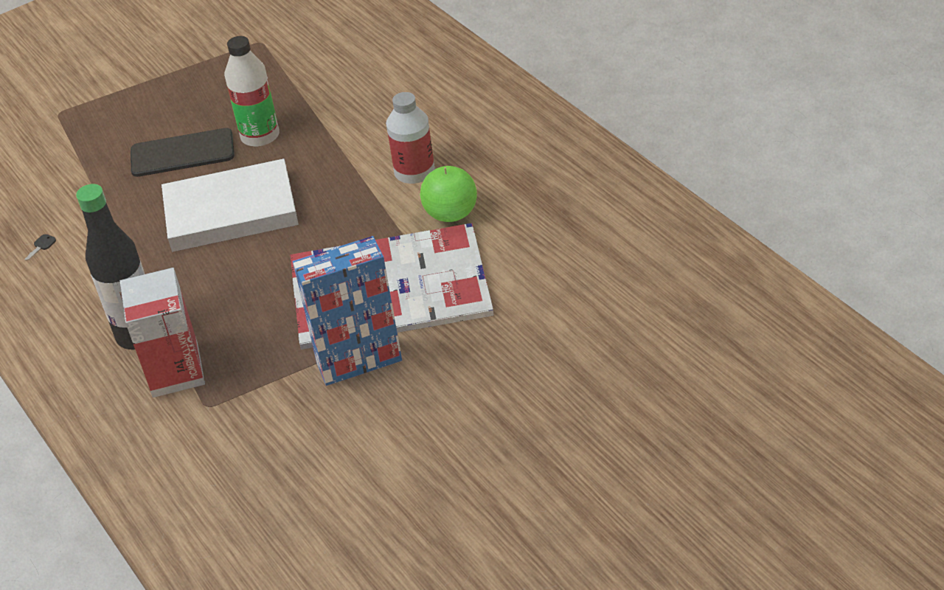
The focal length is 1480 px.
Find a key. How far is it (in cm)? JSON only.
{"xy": [42, 244], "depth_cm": 199.1}
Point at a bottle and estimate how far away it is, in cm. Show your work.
Pixel: (409, 140)
Opposite edges: (388, 140), (430, 134)
Apparent size = √((430 − 388)² + (140 − 134)²) = 42 px
True size ≈ 5.6 cm
Depth = focal length × true size ÷ apparent size = 1480 × 5.6 ÷ 42 = 197.3 cm
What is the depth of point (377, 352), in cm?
175.8
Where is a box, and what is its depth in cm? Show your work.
Pixel: (228, 205)
Opposite edges: (166, 218), (290, 191)
Apparent size = √((290 − 166)² + (218 − 191)²) = 127 px
True size ≈ 16.9 cm
Depth = focal length × true size ÷ apparent size = 1480 × 16.9 ÷ 127 = 196.9 cm
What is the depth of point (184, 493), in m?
1.666
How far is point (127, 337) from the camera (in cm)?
182.1
